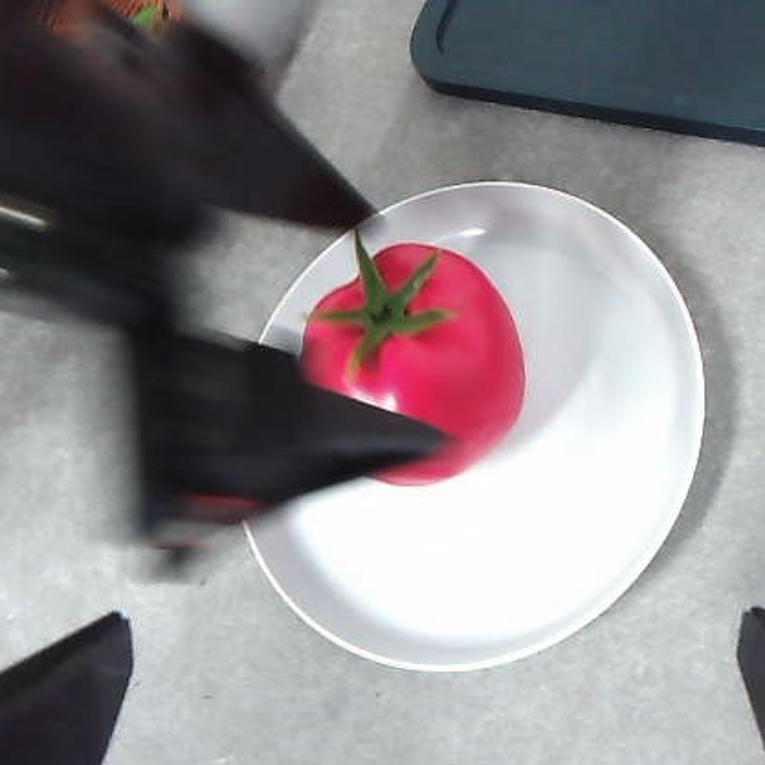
Tell me whether the jaws would still fall short of the tomato at pixel 422,358 once pushed 20 centimetres along their axis. Return a boolean. false
Robot, how far up or down in your own frame do you need to shift to line up with the tomato at pixel 422,358 in cm? up: 0.4
Estimate the distance between the camera and the plate at pixel 604,459. Answer in cm. Digits only. 28.9
left or right of the gripper, the plate at pixel 604,459? right
How far do the fingertips need to slide left or right to match up with the tomato at pixel 422,358 in cm? left: 0.4
